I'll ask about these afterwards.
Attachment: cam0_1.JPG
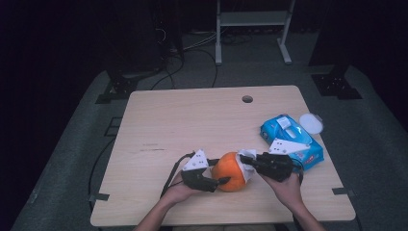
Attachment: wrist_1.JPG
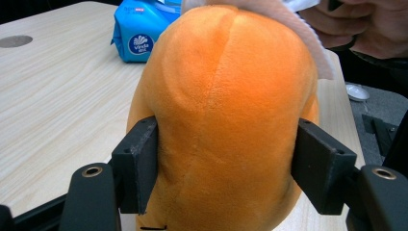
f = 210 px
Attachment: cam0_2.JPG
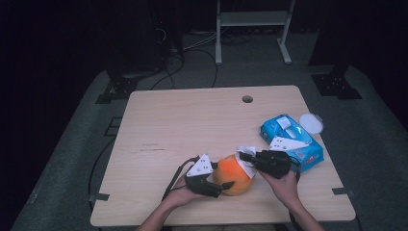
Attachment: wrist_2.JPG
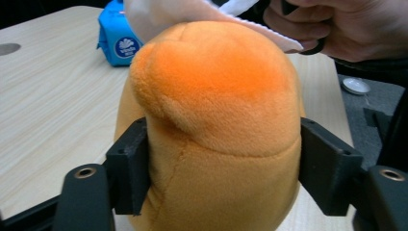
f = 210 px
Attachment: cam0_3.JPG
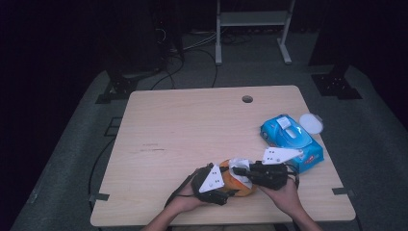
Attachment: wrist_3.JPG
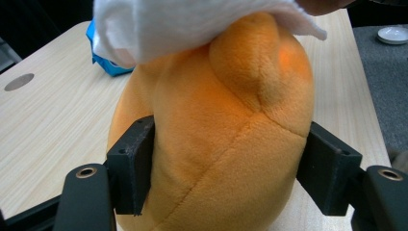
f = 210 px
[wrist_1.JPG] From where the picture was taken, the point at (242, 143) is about 72 mm away.
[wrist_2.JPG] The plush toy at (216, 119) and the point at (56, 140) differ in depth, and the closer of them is the plush toy at (216, 119).
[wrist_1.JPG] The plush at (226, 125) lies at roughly 71 mm from the camera.
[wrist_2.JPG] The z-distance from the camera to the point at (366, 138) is 1118 mm.
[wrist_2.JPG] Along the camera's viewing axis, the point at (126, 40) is 279 mm out.
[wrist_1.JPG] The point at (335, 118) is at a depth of 254 mm.
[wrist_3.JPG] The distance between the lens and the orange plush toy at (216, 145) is 66 mm.
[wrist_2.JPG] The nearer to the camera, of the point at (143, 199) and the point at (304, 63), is the point at (143, 199).
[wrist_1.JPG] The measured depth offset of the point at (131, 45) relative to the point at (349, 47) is 98 mm.
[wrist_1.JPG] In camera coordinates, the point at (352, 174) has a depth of 68 mm.
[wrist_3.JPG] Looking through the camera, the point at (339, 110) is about 193 mm away.
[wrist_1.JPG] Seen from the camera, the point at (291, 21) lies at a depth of 85 mm.
